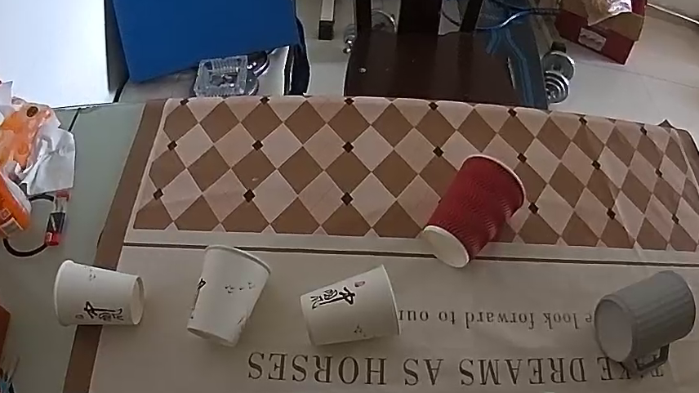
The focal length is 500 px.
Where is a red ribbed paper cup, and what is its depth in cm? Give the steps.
Position in the image: (485, 193)
Edge pixels: (446, 191), (499, 233)
Span in the image = sqrt((499 - 446)^2 + (233 - 191)^2) = 68 px
Actual span ≈ 7.6 cm
Depth = focal length * actual span / span in the image = 500 * 7.6 / 68 = 55.9 cm
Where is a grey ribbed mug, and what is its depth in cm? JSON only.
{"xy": [648, 314], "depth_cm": 43.9}
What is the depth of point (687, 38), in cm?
204.9
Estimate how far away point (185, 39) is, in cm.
113.4
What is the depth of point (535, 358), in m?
0.51
